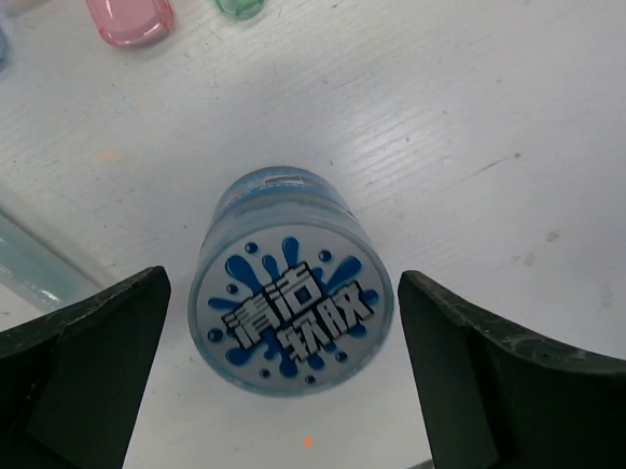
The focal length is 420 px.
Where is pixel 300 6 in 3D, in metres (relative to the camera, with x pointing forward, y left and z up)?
(0.162, 0.005, 0.088)

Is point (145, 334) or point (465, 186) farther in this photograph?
point (465, 186)

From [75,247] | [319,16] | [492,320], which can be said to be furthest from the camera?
[75,247]

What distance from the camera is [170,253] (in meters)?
0.192

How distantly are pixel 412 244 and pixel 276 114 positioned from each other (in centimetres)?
8.8

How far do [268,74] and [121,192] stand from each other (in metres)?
0.080

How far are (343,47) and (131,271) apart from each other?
0.444ft

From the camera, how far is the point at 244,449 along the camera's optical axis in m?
0.239

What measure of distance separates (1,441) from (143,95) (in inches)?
5.32

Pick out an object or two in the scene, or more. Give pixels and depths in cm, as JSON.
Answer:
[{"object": "tub", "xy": [289, 314], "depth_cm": 13.1}, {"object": "table", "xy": [520, 109], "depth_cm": 18.7}]

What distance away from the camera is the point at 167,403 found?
0.728 ft

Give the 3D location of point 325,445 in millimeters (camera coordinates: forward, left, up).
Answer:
(245, -7, -123)

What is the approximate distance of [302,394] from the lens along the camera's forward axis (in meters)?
0.142

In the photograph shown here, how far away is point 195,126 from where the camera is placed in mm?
173

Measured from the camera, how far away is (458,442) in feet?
0.314

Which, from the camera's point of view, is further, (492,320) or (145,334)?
(145,334)

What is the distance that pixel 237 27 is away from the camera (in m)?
0.162

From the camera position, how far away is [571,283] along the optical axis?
0.224 m
